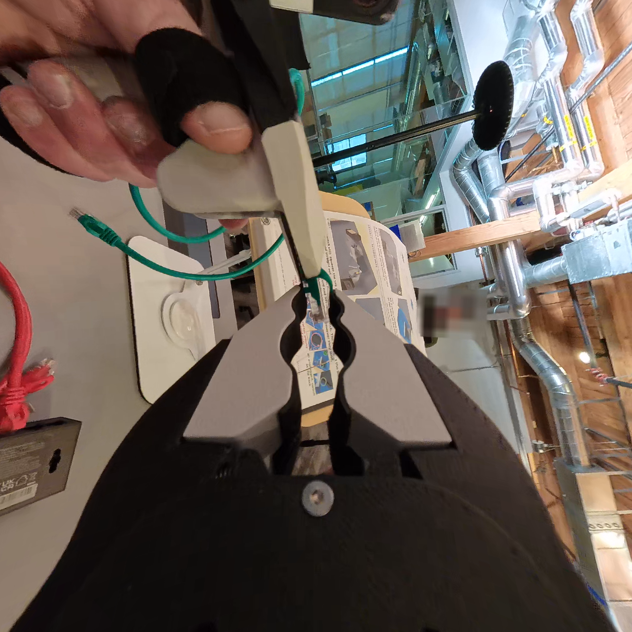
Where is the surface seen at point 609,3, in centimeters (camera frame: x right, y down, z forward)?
(246.5, -262.3, 222.7)

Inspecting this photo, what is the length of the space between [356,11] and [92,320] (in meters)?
0.335

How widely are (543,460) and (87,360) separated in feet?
14.483

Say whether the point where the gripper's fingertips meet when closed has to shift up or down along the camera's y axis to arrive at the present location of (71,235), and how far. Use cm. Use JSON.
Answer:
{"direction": "up", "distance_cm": 6.8}

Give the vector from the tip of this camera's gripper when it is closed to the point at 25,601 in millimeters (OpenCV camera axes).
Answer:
(-212, 222, 40)

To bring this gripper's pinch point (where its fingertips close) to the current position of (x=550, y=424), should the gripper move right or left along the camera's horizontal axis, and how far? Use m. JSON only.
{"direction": "right", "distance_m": 2.867}

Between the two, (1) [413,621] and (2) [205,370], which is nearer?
(1) [413,621]

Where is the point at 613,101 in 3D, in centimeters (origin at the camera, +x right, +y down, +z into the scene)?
(262.7, -189.0, 234.0)

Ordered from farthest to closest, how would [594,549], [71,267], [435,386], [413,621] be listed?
1. [594,549]
2. [71,267]
3. [435,386]
4. [413,621]

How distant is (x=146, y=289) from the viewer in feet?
1.159

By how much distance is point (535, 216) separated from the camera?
7.878 ft

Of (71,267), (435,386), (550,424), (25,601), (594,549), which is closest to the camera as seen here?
(435,386)

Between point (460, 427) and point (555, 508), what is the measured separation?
5978 mm

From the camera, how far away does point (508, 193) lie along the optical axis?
8.684ft

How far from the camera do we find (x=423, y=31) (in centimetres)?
408.8

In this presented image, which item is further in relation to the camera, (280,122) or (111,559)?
(280,122)

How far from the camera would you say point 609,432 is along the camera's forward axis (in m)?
3.016

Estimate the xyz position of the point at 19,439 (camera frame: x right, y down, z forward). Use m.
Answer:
(-0.200, 0.084, 0.179)

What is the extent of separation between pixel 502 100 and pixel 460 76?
265.7 cm

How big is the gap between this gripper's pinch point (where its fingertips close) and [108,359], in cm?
27.0

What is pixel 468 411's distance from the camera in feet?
0.232

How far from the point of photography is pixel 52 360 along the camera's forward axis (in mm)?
229

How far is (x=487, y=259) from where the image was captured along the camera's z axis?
3624mm

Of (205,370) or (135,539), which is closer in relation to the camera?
(135,539)

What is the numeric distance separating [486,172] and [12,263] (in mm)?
3933

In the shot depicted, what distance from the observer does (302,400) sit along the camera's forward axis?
333mm

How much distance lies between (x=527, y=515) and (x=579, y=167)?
3159 mm
